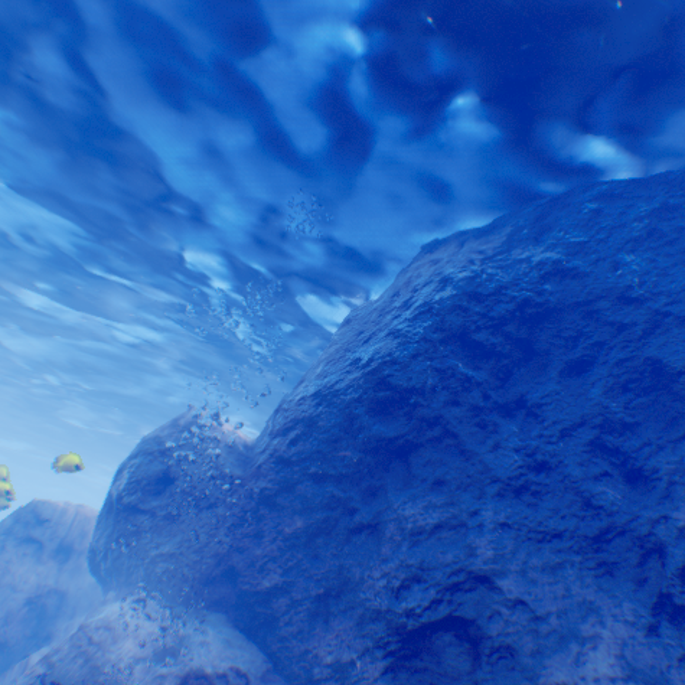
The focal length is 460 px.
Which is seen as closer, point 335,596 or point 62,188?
point 335,596

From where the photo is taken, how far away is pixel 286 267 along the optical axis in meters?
12.4

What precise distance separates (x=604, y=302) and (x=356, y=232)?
215 inches

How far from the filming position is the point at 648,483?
6555mm

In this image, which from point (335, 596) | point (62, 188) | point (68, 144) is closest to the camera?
point (335, 596)

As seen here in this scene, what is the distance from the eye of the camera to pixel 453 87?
7.50 m

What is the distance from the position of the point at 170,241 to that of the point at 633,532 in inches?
465

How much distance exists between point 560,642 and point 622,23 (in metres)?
8.32

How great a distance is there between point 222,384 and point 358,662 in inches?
593

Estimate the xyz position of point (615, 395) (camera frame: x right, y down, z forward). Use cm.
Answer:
(439, 86, 726)

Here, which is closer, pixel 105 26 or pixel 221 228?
pixel 105 26

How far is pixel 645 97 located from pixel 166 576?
36.5 ft

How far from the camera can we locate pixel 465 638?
19.7ft

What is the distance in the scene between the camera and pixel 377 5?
6.74m

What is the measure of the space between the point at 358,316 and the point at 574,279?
4255 millimetres

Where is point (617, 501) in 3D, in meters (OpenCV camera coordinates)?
(4.00, 2.30, 6.53)

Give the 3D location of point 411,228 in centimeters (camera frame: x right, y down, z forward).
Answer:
(156, -254, 1029)

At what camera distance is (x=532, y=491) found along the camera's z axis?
6986 millimetres

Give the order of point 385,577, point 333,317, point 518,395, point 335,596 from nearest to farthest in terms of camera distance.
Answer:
point 385,577
point 335,596
point 518,395
point 333,317

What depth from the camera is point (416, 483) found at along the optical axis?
24.9ft

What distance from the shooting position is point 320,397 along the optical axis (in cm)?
857

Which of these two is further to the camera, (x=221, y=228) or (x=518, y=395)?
(x=221, y=228)

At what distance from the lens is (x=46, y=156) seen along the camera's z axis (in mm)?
10665
